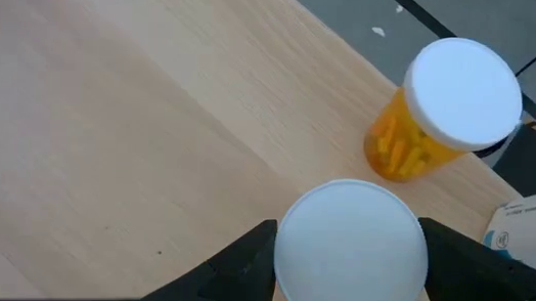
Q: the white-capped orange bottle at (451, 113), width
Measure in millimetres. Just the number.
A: 40
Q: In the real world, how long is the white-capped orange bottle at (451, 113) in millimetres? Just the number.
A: 68
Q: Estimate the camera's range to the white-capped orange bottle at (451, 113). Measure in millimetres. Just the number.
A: 118
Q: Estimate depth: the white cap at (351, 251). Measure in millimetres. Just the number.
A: 96
